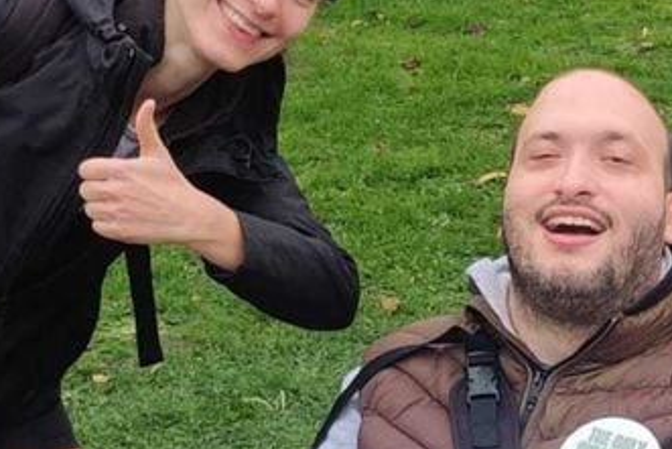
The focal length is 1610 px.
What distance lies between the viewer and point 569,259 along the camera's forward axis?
2536 mm

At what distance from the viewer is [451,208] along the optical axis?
18.9 feet

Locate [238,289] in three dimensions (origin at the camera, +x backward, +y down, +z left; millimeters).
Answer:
(-2403, 97, 146)

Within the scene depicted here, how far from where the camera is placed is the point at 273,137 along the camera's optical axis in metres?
2.66

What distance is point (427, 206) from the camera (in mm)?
5780

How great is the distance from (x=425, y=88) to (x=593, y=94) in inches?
168

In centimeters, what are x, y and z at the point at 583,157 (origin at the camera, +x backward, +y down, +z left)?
(-261, -11, -40)

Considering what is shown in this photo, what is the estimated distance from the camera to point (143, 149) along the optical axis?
2.28m

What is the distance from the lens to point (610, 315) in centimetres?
253

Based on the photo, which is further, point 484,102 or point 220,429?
point 484,102

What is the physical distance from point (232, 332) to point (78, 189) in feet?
8.78

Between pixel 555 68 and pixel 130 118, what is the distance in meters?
4.93

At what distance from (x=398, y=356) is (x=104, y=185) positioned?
676 millimetres

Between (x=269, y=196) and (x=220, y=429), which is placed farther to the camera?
(x=220, y=429)

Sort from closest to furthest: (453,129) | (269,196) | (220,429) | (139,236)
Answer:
(139,236) < (269,196) < (220,429) < (453,129)

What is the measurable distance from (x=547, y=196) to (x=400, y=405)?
41 centimetres

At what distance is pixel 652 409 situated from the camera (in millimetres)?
2446

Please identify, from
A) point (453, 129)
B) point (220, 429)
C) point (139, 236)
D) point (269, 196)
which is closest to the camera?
point (139, 236)

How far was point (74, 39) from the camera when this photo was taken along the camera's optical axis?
2.34 meters

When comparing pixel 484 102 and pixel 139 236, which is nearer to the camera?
pixel 139 236

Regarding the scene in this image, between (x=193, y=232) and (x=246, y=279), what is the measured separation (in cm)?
15

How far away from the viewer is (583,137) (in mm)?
2629

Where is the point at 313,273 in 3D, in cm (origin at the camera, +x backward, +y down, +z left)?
(-248, 8, 3)
